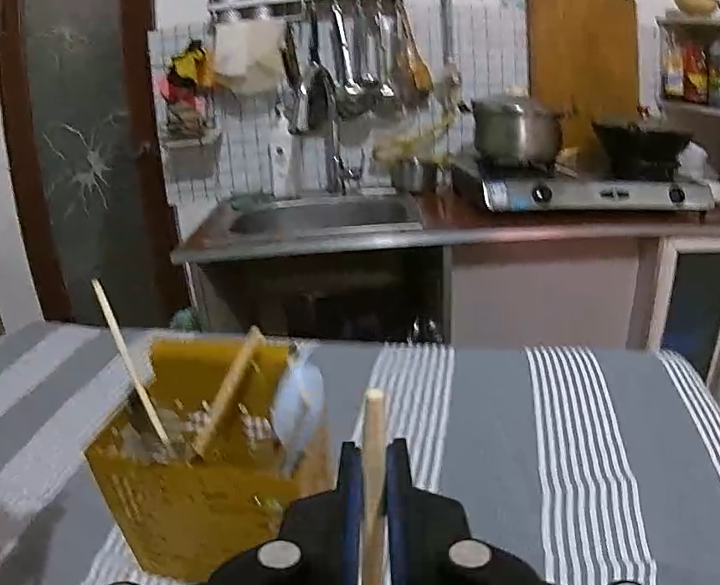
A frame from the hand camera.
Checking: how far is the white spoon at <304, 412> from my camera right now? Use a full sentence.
Looking through the camera, the white spoon at <304, 412> is about 31.8 cm away.
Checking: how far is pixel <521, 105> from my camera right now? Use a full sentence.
Looking through the camera, pixel <521, 105> is about 122.2 cm away.
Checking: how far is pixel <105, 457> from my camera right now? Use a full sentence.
Looking through the camera, pixel <105, 457> is about 28.5 cm away.
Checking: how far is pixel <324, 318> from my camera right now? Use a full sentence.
Looking through the camera, pixel <324, 318> is about 151.5 cm away.
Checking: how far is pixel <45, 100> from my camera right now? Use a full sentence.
Looking through the camera, pixel <45, 100> is about 149.6 cm away.
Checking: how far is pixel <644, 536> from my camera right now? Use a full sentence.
Looking through the camera, pixel <644, 536> is about 32.7 cm away.
